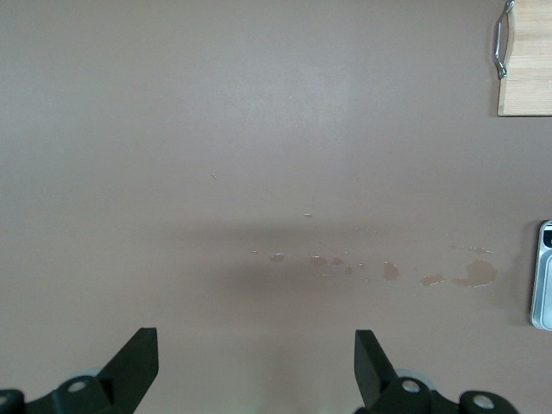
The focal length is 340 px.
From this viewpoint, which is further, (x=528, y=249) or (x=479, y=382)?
(x=479, y=382)

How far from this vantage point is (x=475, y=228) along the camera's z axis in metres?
0.60

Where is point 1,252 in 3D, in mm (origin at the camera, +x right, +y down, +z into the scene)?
(-522, 78, 624)

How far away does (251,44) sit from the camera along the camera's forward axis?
1.806ft

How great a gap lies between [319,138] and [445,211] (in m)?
0.26

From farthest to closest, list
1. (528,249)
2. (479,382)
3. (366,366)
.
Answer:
(479,382)
(528,249)
(366,366)

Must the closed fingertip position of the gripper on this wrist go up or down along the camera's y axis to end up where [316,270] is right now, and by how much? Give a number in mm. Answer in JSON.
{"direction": "down", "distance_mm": 48}

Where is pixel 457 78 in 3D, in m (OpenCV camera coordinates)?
(0.298, -0.221, 0.552)

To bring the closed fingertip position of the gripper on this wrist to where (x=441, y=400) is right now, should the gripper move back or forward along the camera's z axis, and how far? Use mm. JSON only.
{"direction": "back", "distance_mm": 60}

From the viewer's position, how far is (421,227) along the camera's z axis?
0.60 m

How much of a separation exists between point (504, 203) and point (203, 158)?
53.6 centimetres

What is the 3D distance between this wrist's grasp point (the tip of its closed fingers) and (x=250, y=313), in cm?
49.0

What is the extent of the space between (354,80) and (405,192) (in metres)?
0.21

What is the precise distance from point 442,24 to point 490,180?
274mm

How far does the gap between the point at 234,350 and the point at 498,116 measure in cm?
63.6

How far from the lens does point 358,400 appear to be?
0.66m

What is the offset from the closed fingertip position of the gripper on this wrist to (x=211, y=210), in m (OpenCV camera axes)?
(-0.110, -0.062, 0.438)

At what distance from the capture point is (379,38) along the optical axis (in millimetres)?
544

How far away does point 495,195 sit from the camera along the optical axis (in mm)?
585

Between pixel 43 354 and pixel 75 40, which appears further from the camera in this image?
pixel 43 354

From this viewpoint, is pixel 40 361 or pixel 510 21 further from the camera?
pixel 40 361

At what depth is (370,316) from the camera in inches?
24.81

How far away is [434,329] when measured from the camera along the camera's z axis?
2.072 ft

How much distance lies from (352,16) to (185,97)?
0.31 meters

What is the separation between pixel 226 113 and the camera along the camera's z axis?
0.57 meters

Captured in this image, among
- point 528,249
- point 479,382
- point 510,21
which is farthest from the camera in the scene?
point 479,382

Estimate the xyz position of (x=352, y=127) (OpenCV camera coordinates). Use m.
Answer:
(0.126, -0.143, 0.571)
